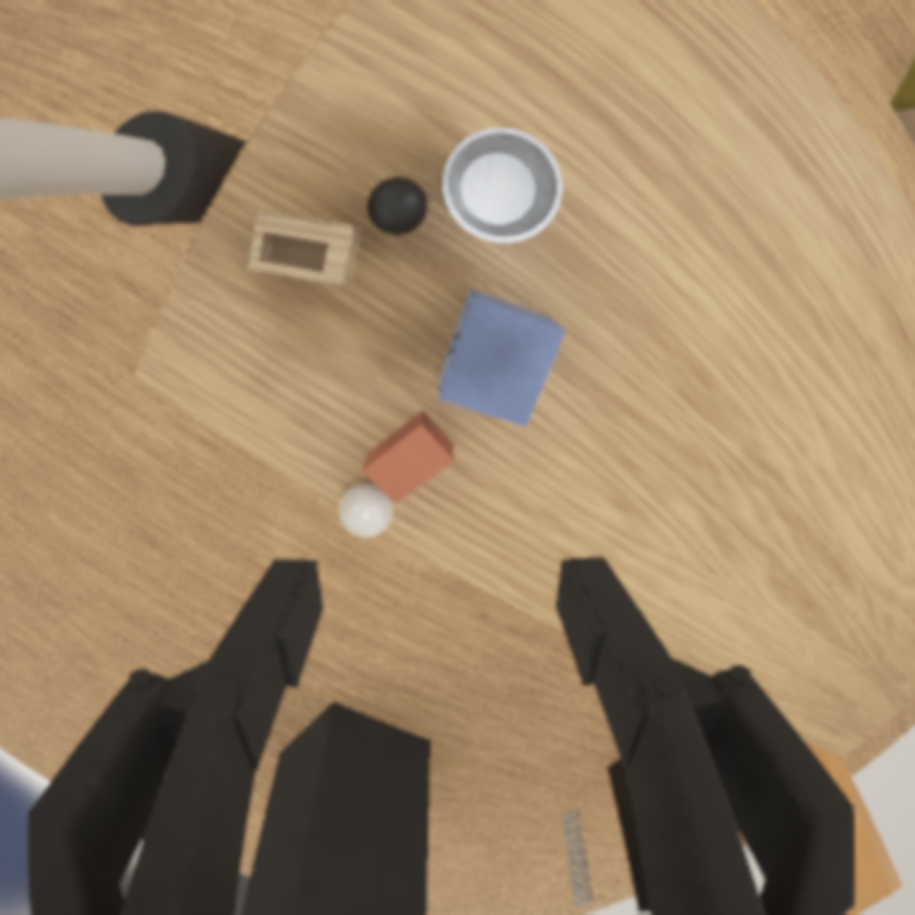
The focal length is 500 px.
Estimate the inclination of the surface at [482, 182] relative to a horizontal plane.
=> 0°
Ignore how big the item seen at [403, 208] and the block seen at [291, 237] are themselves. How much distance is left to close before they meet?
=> 0.9 cm
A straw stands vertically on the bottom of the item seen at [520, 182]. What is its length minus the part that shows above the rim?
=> 2.9 cm
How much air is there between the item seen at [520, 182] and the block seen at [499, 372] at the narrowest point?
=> 3.7 cm
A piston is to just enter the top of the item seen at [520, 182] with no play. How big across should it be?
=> 6.9 cm
